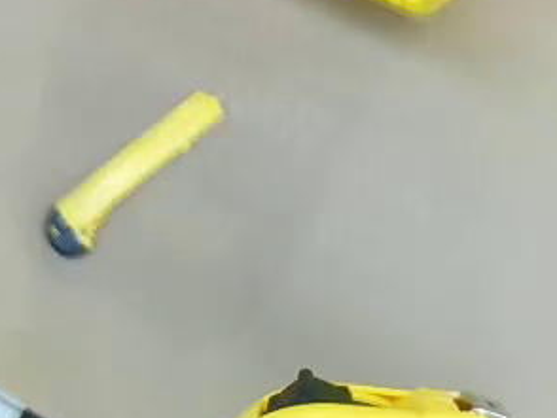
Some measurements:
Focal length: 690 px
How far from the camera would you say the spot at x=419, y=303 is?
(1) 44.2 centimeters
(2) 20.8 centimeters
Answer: (1)
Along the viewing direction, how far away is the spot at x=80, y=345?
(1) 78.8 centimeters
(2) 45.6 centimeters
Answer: (2)
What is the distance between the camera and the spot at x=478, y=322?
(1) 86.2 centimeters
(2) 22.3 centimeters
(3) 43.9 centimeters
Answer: (3)
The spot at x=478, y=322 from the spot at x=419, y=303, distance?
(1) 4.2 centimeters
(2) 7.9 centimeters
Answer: (1)
